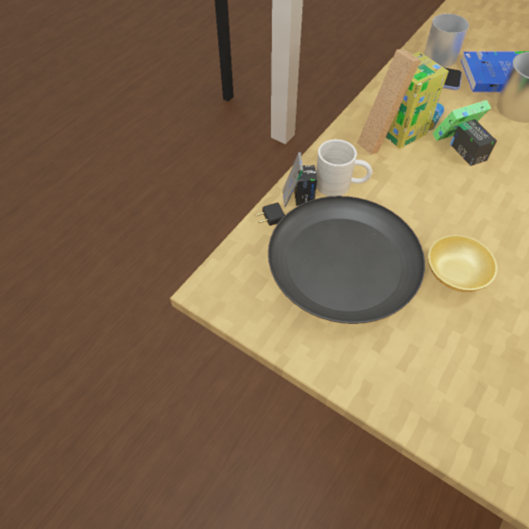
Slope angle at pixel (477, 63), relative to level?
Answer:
0 deg
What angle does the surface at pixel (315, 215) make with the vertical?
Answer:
65 deg
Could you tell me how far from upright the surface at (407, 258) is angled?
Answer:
65 deg
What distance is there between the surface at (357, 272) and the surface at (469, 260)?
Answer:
21cm
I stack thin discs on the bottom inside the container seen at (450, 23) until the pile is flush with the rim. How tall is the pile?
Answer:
8cm
